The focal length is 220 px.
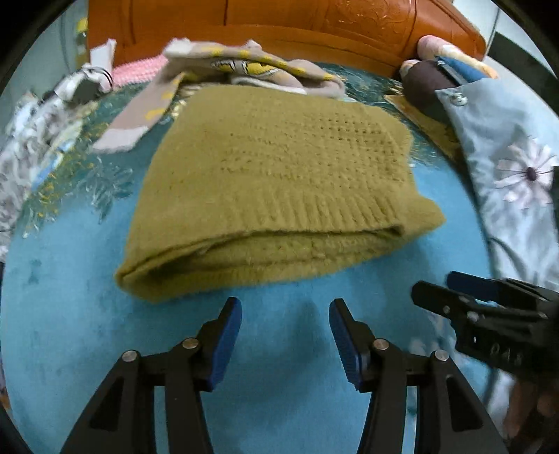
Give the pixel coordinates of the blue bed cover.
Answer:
[70,297]

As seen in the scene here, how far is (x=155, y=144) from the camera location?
22.0cm

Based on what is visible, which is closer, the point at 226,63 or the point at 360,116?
the point at 360,116

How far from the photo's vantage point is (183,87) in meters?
0.306

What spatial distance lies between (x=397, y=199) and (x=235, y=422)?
20.3cm

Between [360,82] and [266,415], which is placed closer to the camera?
[266,415]

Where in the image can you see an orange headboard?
(279, 24)

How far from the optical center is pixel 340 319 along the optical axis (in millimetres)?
95

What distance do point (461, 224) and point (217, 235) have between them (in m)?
0.320

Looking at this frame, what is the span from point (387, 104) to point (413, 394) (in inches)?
21.69

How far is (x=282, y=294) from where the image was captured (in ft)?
0.516

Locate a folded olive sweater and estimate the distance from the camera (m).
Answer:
(279, 195), 0.136 m

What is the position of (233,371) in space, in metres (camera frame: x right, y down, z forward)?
(-0.033, 0.088, 0.125)

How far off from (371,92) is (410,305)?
1.693 ft

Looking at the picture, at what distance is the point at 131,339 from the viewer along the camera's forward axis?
12.1 cm

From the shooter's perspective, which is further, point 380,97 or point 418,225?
point 380,97

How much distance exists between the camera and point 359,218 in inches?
5.43

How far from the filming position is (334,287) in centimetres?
16.5

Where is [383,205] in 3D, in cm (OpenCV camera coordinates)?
(7.5, -2.7, 14.5)

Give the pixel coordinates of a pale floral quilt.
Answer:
[506,157]

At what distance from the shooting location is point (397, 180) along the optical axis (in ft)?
0.534
